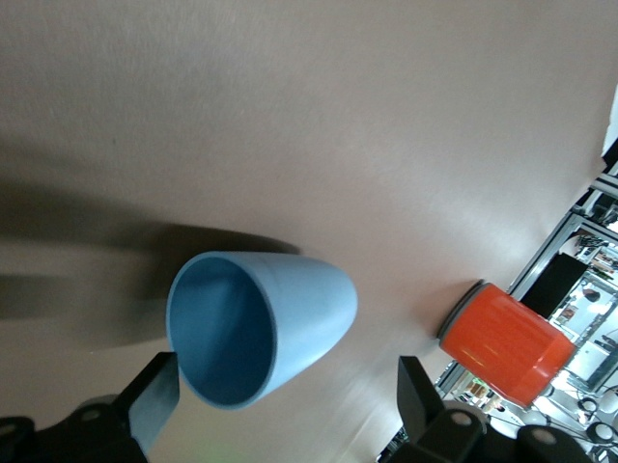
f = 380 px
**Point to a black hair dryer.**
Not visible

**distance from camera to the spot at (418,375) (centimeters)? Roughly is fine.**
13

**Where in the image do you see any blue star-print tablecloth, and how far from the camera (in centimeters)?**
No blue star-print tablecloth in view

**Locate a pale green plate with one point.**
Not in frame

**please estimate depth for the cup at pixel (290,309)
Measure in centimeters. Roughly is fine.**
18

